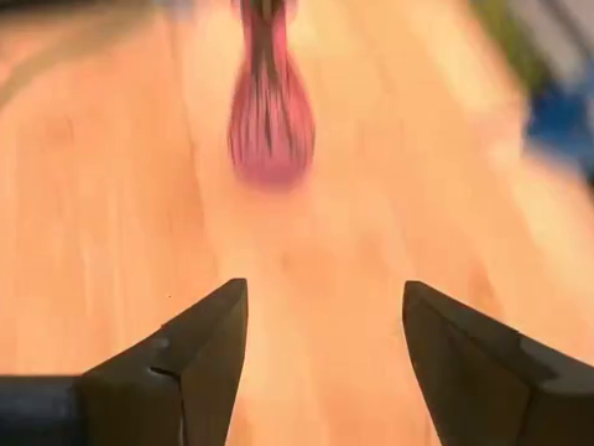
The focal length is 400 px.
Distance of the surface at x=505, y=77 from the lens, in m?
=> 0.365 meters.
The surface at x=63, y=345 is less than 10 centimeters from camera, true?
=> No.
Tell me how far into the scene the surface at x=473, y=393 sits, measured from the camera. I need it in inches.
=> 2.8 inches.
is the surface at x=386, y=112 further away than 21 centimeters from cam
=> Yes.
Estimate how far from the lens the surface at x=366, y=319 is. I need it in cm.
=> 27.3 centimeters.
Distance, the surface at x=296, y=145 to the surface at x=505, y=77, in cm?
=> 22.2 centimeters.
